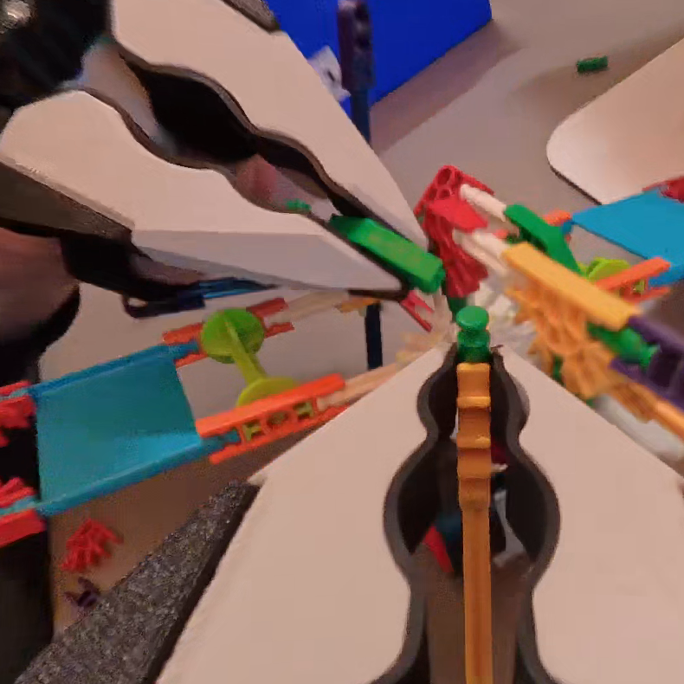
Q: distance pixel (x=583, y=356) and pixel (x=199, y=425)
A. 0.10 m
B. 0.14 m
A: A.
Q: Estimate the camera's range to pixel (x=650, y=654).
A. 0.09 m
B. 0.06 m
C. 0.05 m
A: B.
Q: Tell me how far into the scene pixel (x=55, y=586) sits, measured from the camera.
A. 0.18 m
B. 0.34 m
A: B.
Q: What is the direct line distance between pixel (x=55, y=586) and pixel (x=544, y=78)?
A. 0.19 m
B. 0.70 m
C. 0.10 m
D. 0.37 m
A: D.
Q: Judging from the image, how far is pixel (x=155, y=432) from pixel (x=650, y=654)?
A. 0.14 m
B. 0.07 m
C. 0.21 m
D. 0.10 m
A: A.
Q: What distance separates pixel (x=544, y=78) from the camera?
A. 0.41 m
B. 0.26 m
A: A.
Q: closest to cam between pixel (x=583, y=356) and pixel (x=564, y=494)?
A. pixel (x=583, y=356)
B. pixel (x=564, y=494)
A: B.
